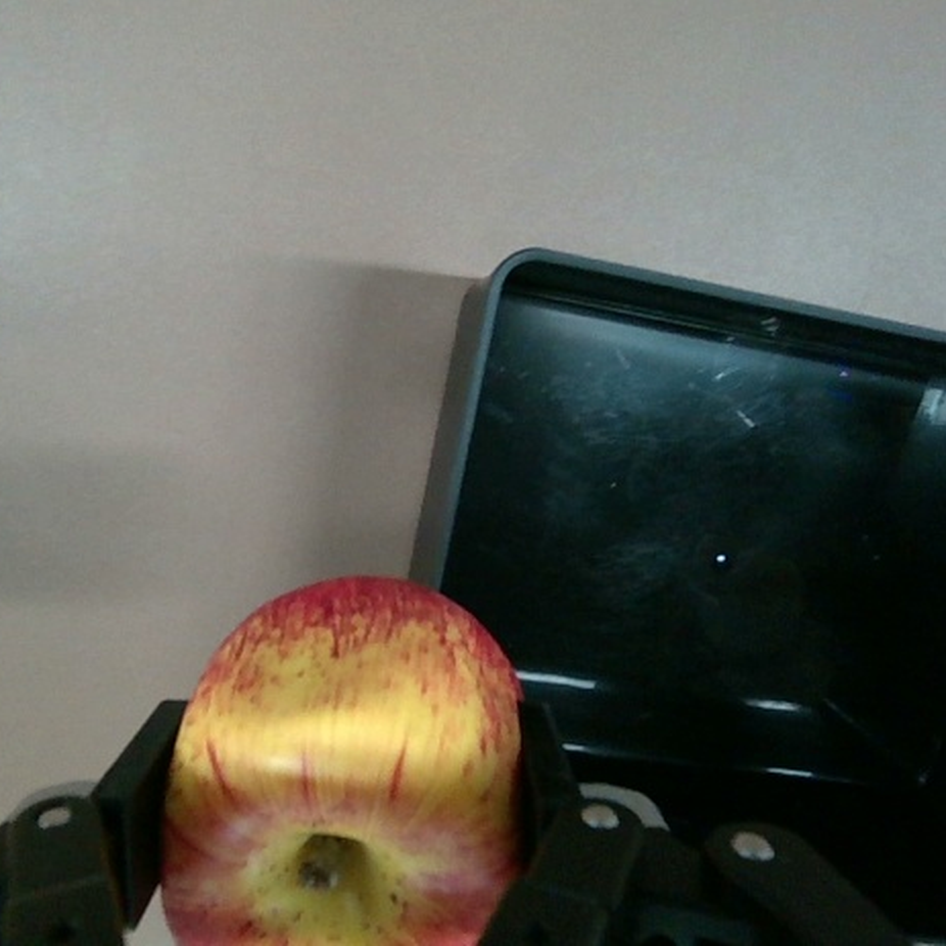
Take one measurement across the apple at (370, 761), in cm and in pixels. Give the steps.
Actual span ~ 5.6 cm
Opposite edges: (172, 761), (517, 761)
Apparent span = 517 - 172 = 345 px
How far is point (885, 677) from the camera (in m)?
0.41
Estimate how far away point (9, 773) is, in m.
0.39
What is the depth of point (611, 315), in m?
0.35
